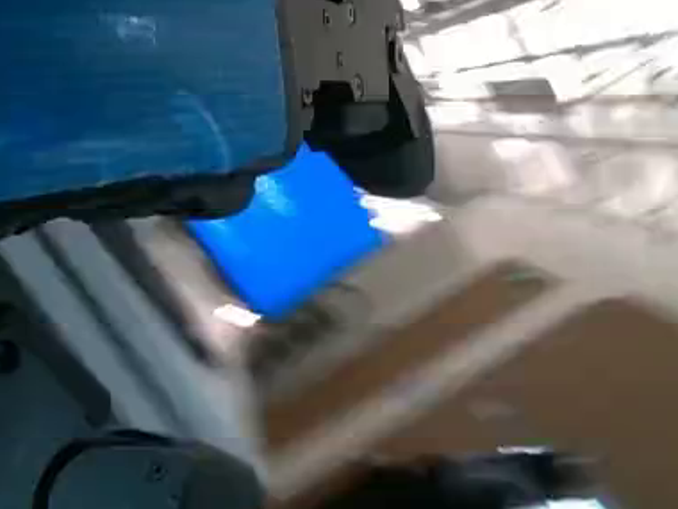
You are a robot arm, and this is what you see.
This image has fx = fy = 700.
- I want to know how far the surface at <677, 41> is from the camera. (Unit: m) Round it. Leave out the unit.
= 3.36
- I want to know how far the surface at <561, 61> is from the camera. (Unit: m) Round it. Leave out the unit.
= 4.15
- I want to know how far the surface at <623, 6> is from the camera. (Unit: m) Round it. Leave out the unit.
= 3.50
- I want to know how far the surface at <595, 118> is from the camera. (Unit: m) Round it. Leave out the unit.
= 4.17
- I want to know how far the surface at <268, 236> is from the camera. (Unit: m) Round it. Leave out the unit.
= 1.29
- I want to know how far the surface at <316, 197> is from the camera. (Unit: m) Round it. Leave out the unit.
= 1.29
